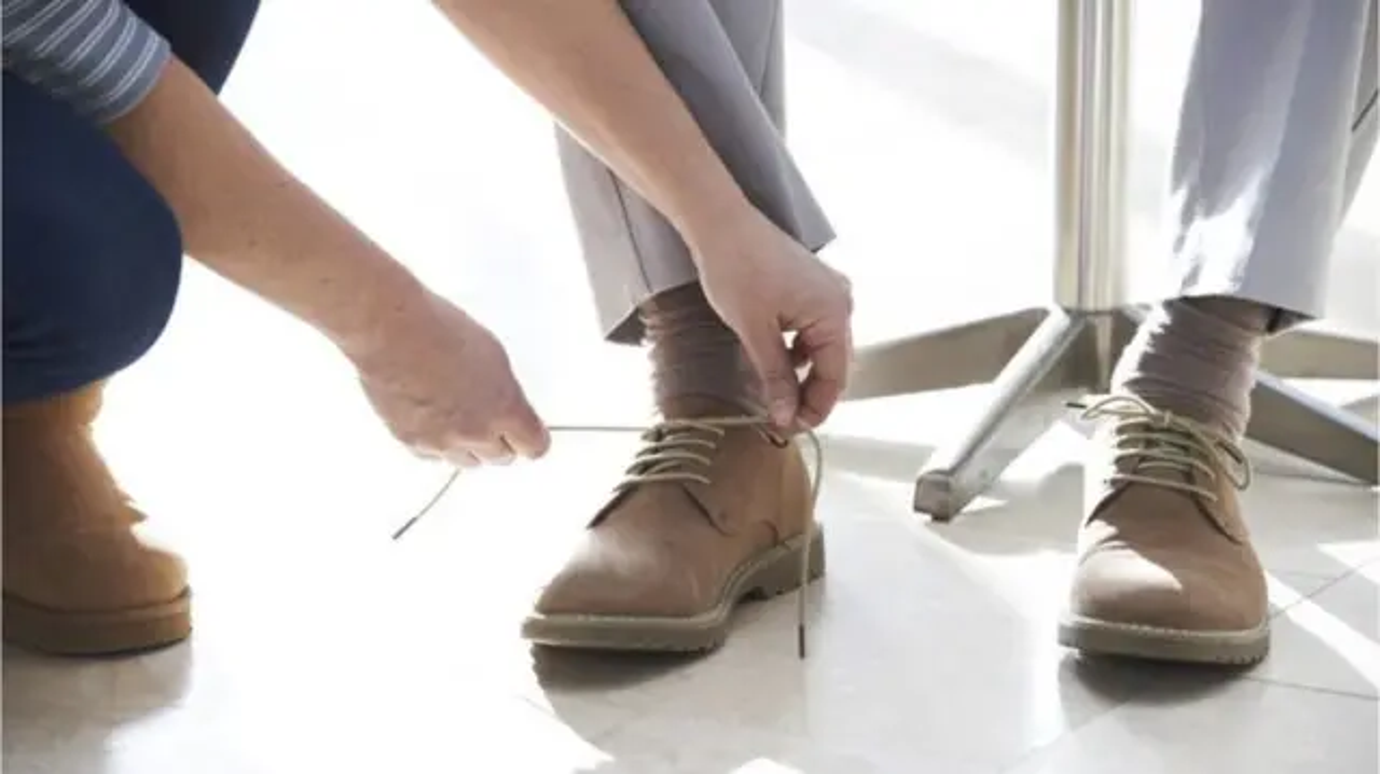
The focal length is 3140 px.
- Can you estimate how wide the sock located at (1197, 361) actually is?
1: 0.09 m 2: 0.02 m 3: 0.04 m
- 1
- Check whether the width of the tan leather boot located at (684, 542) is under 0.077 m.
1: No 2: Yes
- 1
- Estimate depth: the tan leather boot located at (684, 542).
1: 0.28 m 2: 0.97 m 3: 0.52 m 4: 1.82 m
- 4
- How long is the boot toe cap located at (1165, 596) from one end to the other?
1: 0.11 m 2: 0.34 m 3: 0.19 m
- 1
